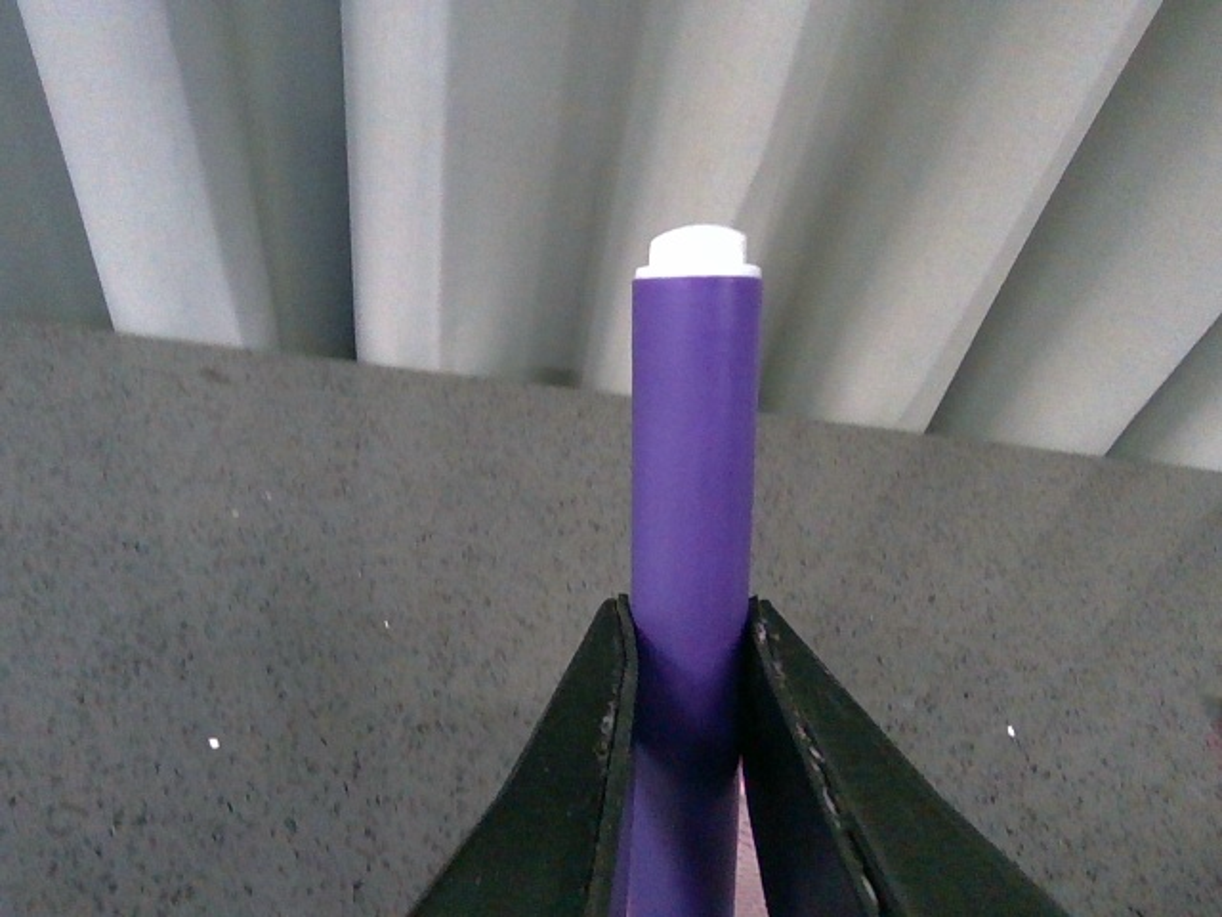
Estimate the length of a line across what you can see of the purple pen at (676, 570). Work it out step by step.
True size ≈ 1.3 cm
Opposite edges: (633, 570), (747, 571)
Size in pixels = √((747 - 633)² + (571 - 570)²) = 114 px
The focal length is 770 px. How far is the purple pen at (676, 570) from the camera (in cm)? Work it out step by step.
Depth = focal length × true size / size in pixels = 770 × 1.3 / 114 = 8.8 cm
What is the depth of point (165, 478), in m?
0.302
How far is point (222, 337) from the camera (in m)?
0.374
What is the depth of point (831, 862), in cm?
6.5
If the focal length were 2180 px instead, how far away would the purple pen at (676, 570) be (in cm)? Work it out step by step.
Depth = focal length × true size / size in pixels = 2180 × 1.3 / 114 = 24.9 cm
